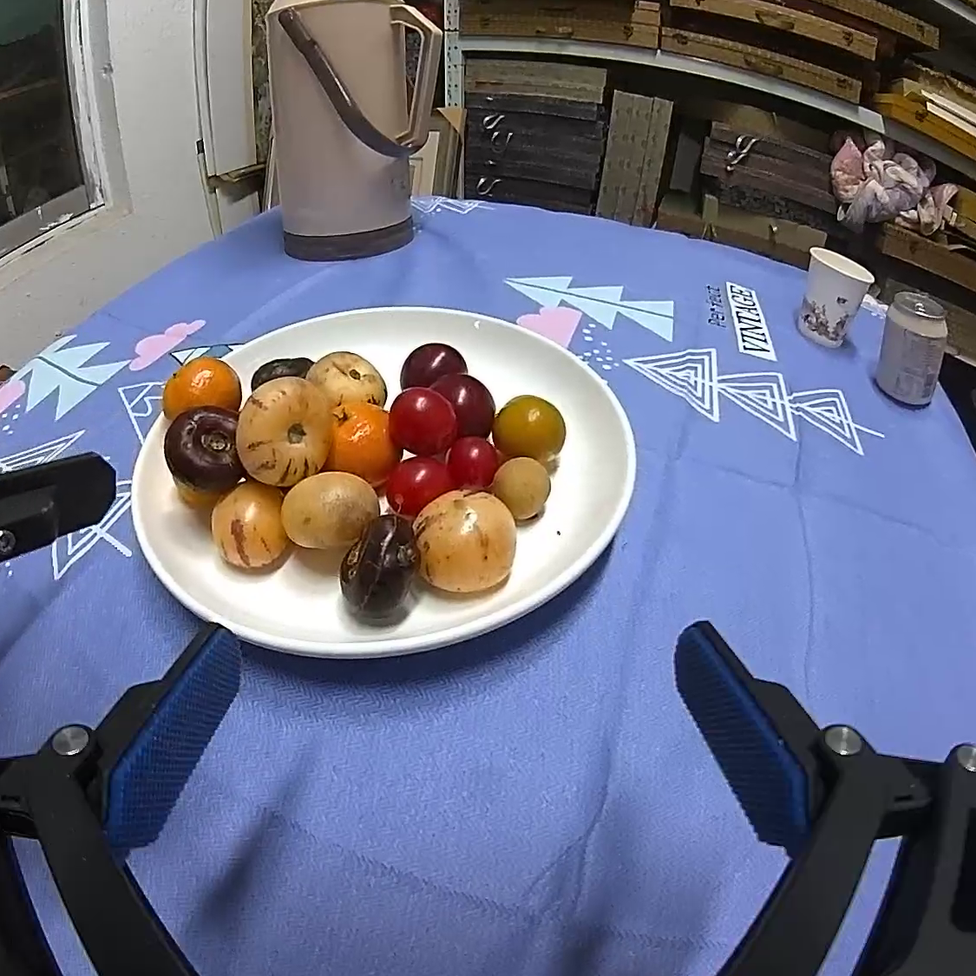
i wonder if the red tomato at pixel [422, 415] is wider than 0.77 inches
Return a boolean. True
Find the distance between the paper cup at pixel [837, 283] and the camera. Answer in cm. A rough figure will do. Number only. 38
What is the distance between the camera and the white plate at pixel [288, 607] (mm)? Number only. 216
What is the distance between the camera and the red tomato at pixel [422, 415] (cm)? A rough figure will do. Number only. 24
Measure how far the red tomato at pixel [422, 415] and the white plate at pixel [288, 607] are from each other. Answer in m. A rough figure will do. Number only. 0.10
